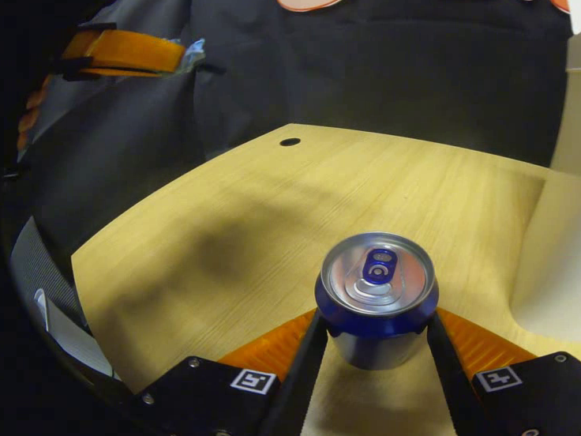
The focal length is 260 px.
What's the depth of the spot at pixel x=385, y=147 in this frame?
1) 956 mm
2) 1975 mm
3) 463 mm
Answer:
3)
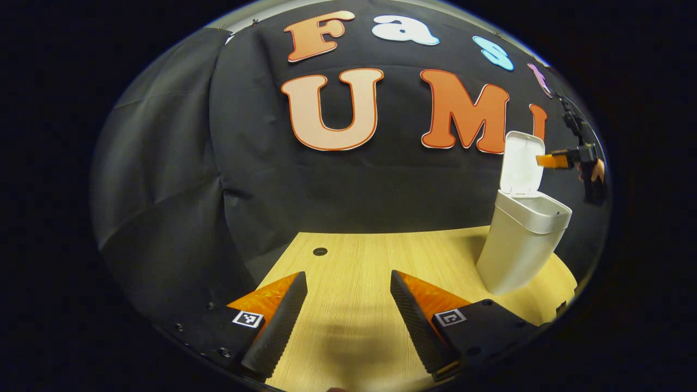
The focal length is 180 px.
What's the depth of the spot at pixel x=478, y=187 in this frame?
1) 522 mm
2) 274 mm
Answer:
1)
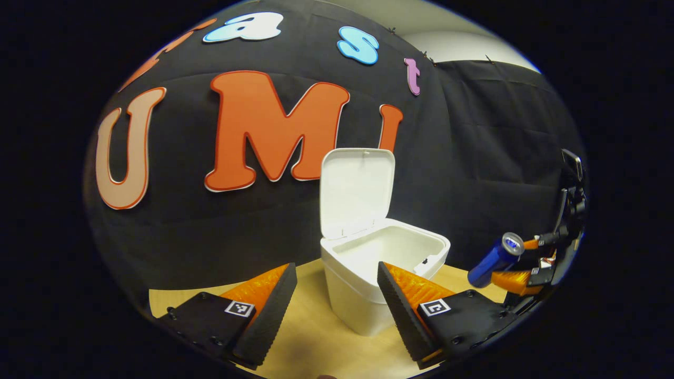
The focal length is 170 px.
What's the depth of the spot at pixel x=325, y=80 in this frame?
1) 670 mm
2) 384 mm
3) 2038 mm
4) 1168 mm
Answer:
2)
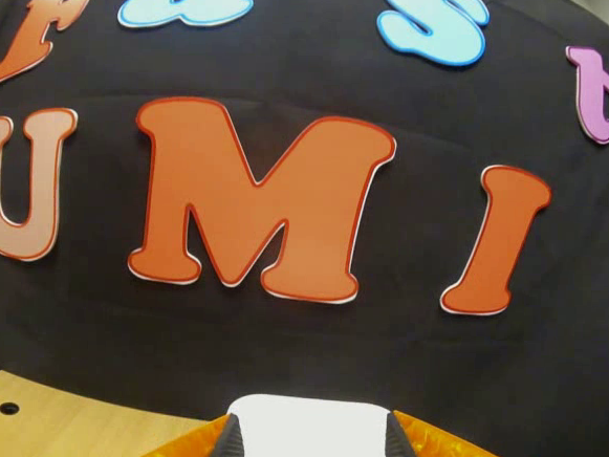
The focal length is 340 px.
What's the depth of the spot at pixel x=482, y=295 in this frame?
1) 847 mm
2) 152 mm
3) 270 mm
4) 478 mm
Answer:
4)
